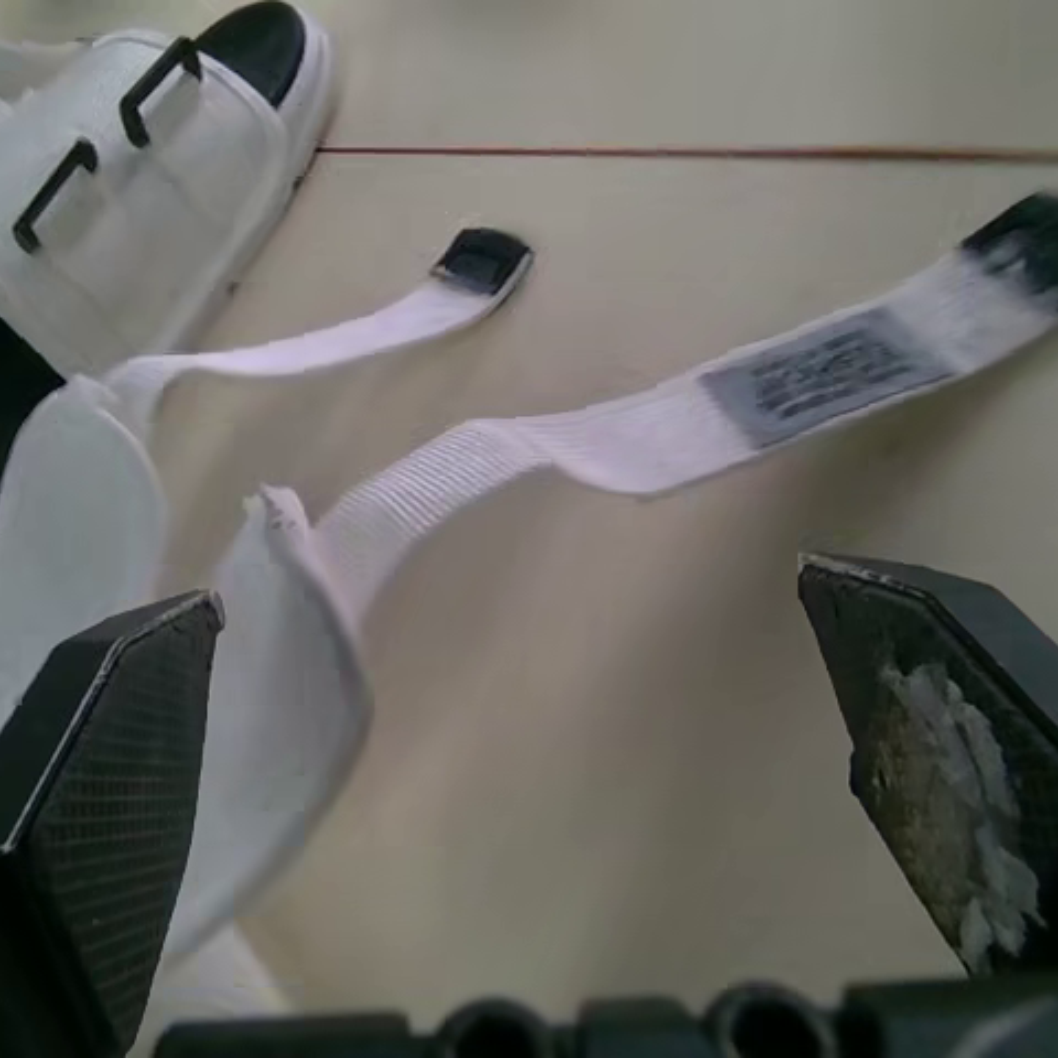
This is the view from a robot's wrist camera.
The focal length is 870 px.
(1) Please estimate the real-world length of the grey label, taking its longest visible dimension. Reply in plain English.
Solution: The length of the grey label is about 3.6 centimeters.
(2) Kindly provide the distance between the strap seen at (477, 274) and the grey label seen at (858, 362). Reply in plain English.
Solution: The distance of the strap seen at (477, 274) from the grey label seen at (858, 362) is about 9.7 centimeters.
